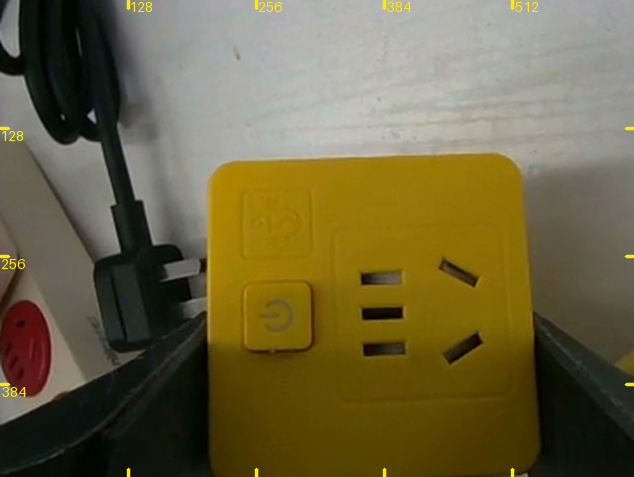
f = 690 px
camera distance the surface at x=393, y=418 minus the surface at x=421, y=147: -2.7 inches
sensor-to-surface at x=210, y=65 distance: 9.5 inches
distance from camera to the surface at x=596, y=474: 3.5 inches
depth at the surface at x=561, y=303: 6.6 inches
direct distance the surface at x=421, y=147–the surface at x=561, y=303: 2.2 inches
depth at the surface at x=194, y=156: 10.0 inches
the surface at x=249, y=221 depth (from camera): 5.0 inches
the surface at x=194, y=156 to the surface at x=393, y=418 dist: 6.2 inches
